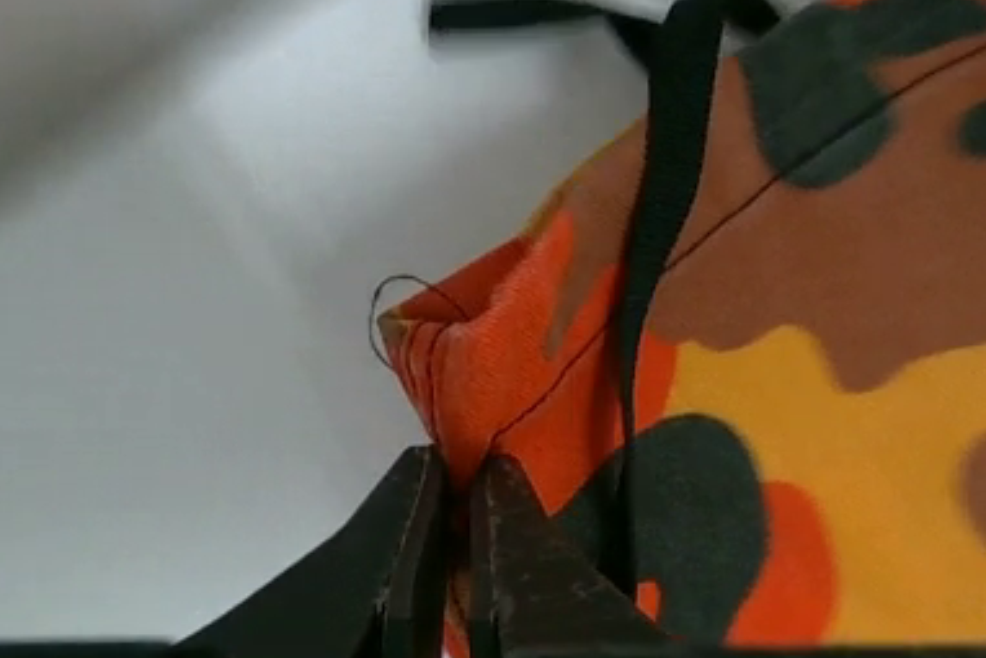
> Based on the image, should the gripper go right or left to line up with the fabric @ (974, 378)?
right
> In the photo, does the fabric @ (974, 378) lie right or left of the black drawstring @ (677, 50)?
right
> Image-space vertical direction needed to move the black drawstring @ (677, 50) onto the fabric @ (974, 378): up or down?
down
